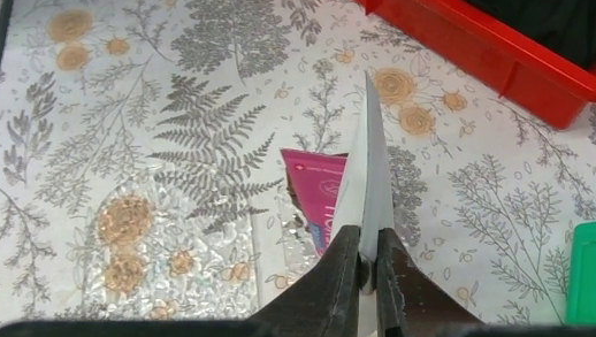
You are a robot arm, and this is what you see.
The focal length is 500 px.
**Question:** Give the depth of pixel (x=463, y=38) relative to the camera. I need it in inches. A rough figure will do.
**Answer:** Pixel (x=463, y=38) sits about 15 in away.

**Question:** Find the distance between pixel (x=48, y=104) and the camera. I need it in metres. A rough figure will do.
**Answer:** Pixel (x=48, y=104) sits about 0.45 m away.

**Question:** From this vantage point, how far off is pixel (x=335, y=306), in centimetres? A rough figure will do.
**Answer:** Roughly 9 cm from the viewpoint.

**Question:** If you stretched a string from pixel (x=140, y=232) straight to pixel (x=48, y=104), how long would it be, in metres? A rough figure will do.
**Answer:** ~0.15 m

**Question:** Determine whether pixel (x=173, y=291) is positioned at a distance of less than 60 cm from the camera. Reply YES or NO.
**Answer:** YES.

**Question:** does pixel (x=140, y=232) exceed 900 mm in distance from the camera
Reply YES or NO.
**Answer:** NO.

